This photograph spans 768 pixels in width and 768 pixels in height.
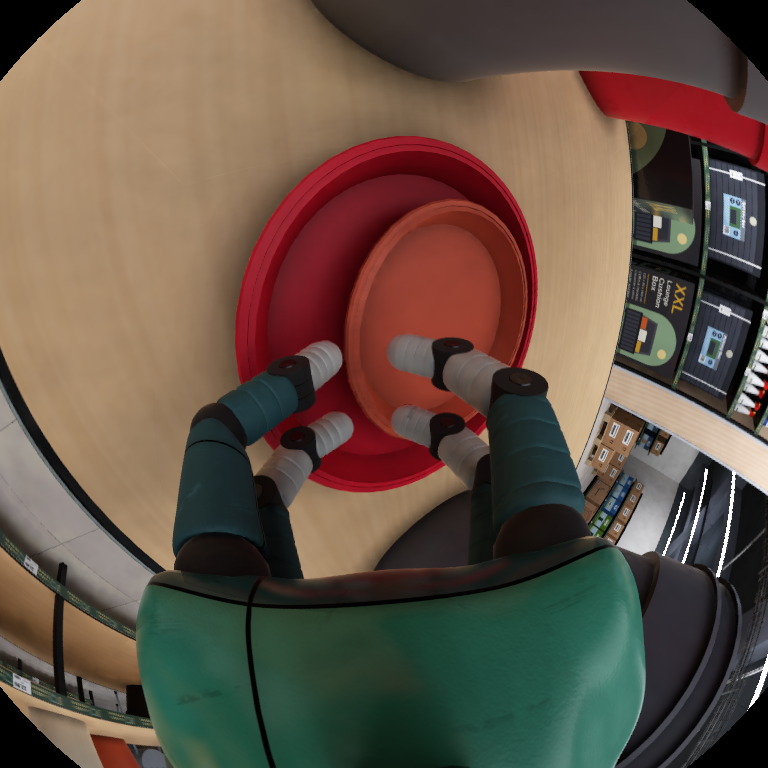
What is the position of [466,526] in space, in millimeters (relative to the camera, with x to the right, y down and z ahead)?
(94, 163, 301)

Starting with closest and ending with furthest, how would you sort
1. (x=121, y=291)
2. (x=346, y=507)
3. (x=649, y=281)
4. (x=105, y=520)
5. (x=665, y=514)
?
1. (x=121, y=291)
2. (x=105, y=520)
3. (x=346, y=507)
4. (x=649, y=281)
5. (x=665, y=514)

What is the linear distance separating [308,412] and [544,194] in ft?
1.055

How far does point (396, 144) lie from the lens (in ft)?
0.391

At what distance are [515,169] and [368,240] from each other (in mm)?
182

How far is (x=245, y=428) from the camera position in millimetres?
80

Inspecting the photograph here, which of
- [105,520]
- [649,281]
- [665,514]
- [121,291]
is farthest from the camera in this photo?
[665,514]

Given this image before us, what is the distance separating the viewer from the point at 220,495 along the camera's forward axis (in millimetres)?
49

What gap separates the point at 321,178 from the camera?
0.110m

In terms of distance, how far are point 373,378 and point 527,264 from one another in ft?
0.555

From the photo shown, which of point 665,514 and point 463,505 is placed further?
point 665,514

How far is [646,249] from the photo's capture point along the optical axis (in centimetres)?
152.0

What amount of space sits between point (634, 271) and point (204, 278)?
2827 millimetres

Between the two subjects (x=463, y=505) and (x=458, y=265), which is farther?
(x=463, y=505)

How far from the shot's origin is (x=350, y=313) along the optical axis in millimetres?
145

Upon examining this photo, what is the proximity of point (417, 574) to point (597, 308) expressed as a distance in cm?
58.8

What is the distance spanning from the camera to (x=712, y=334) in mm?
1245

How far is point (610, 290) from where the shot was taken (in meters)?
0.461

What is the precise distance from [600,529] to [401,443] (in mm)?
9215

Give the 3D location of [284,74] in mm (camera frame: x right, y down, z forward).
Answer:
(-55, -172, 91)

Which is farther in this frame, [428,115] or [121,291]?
[428,115]

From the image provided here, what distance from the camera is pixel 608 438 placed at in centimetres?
393.1

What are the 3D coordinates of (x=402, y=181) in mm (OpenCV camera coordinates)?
(12, -127, 154)
